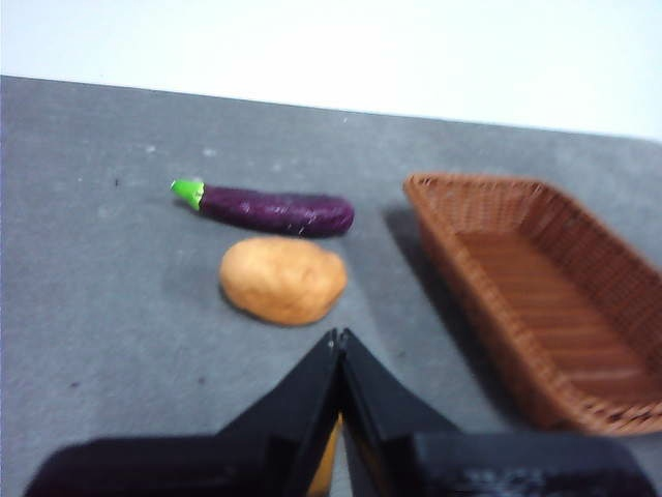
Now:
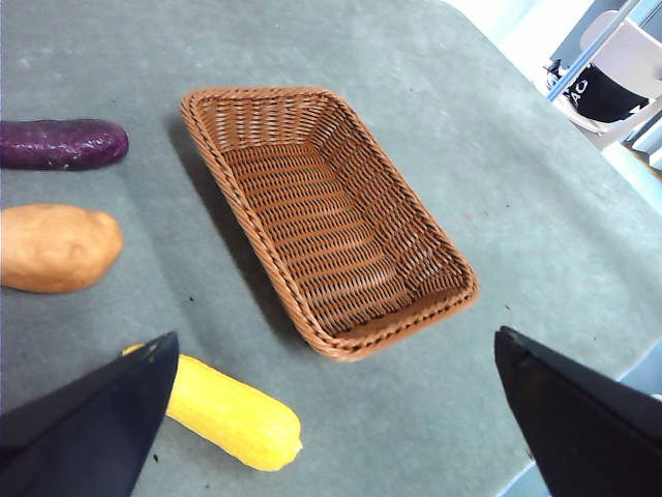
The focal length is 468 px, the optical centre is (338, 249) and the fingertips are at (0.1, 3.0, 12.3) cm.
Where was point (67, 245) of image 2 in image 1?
[303, 268]
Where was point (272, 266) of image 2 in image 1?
[500, 315]
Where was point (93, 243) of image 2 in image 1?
[323, 272]
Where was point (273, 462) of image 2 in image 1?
out of view
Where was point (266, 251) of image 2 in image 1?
[491, 299]
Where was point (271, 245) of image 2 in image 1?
[498, 292]
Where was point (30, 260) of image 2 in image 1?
[270, 276]
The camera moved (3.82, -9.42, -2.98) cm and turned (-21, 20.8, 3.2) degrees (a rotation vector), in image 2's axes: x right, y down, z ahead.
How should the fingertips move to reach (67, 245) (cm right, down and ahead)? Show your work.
Same point in image 1: (303, 268)
Lens distortion: small
Corrected for the turn = (303, 268) rotated by (21, -20.8, -3.2) degrees = (105, 89)
Disparity in y = 89 - 245 = -156 px
Pixels from centre = 89 - 249 = -160 px
Depth = (focal length · move down - pixels from centre · move ahead) / disparity = (468 · (-9.42) - (-160) · (-2.98)) / (-156) = (-4408.56 - 476.8) / (-156) = -4885.36 / (-156) = 31.3 cm
Right of the camera = (x - centre x) · depth / focal length = (67 - 338) · 31.3 / 468 = -18.1 cm
Down from the camera = (y - centre y) · depth / focal length = (245 - 249) · 31.3 / 468 = -0.3 cm
Offset = (right, down, depth) - fingertips = (-18.1, -0.3, 31.3) - (0.1, 3.0, 12.3) = (-18.2, -3.3, 19.0) cm
Between the fingers? no
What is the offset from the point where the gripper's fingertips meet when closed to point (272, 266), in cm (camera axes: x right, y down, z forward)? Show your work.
Same point in image 1: (500, 315)
Lens distortion: small
Corrected for the turn = (500, 315) rotated by (21, -20.8, -3.2) degrees = (322, 136)
Disparity in y = 136 - 266 = -130 px
Pixels from centre = 136 - 249 = -113 px
Depth = (focal length · move down - pixels from centre · move ahead) / disparity = (468 · (-9.42) - (-113) · (-2.98)) / (-130) = (-4408.56 - 336.74) / (-130) = -4745.3 / (-130) = 36.5 cm
Right of the camera = (x - centre x) · depth / focal length = (272 - 338) · 36.5 / 468 = -5.1 cm
Down from the camera = (y - centre y) · depth / focal length = (266 - 249) · 36.5 / 468 = 1.3 cm
Offset = (right, down, depth) - fingertips = (-5.1, 1.3, 36.5) - (0.1, 3.0, 12.3) = (-5.2, -1.7, 24.2) cm
Between the fingers? no
